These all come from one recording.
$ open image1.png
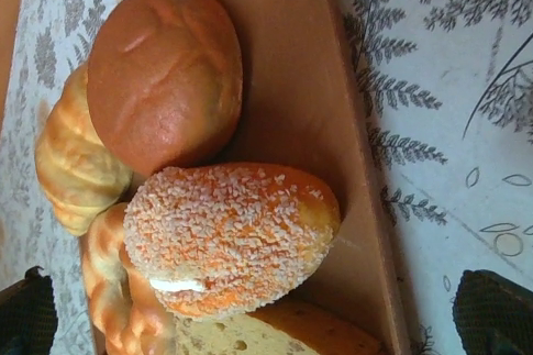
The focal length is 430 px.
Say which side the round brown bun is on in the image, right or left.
left
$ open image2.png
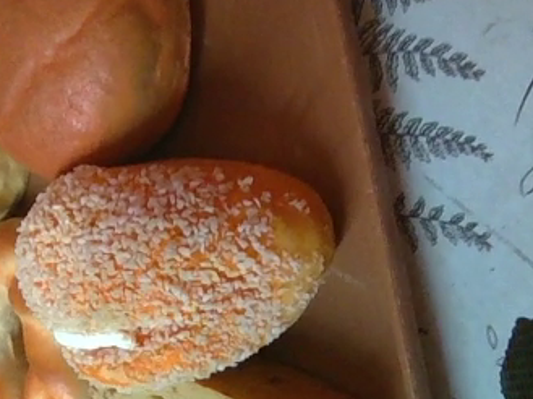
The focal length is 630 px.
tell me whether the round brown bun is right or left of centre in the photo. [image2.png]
left
